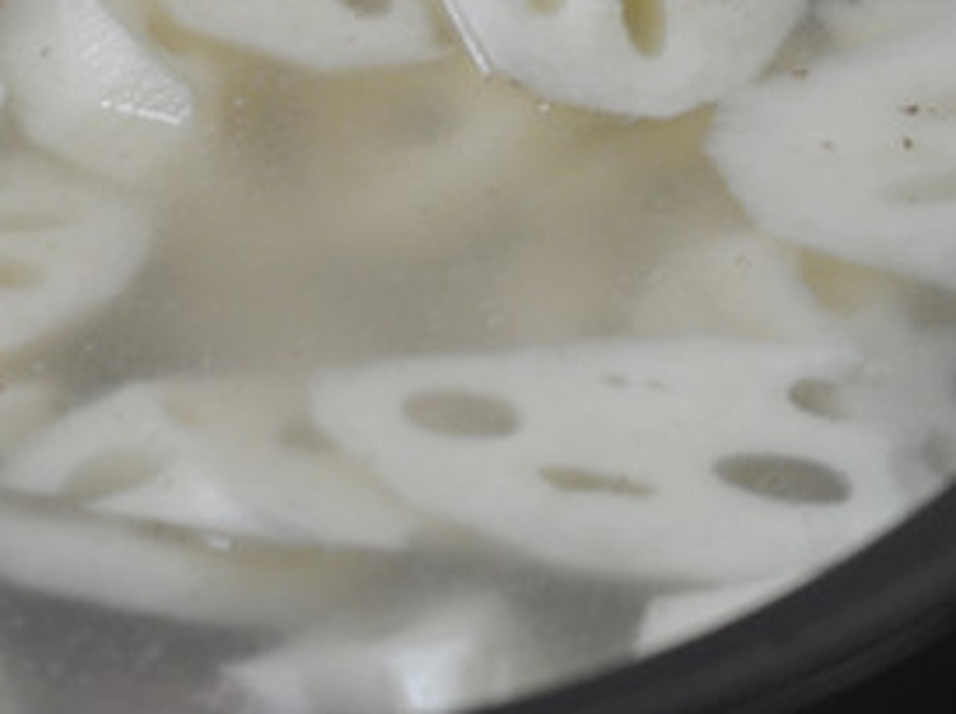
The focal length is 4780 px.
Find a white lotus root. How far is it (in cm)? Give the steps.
Position in the image: (625, 449)
Opposite edges: (316, 421), (905, 491)
Size in pixels = √((905 − 316)² + (491 − 421)²) = 593 px
Physical size ≈ 6.3 cm
Distance = focal length × physical size / size in pixels = 4780 × 6.3 / 593 = 50.8 cm
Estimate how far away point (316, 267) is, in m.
0.533
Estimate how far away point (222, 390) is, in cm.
51.7
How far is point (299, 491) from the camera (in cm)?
50.5
